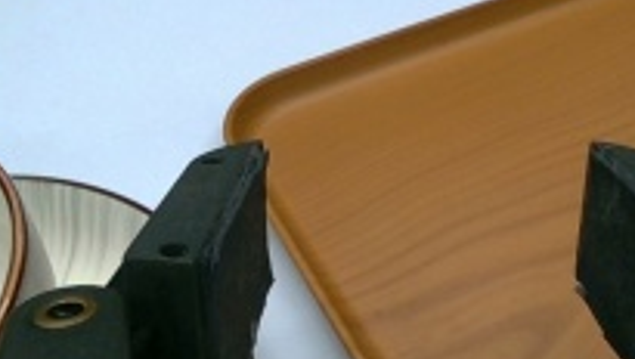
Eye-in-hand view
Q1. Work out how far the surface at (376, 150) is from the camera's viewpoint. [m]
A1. 0.244 metres or so.

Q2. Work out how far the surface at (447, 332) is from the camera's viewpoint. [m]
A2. 0.183 metres or so.

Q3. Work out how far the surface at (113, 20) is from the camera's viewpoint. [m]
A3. 0.338 metres or so.

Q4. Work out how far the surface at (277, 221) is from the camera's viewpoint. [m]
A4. 0.215 metres or so.

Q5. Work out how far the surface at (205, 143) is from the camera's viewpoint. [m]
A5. 0.261 metres or so.

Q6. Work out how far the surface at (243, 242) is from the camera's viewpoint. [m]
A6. 0.091 metres or so.

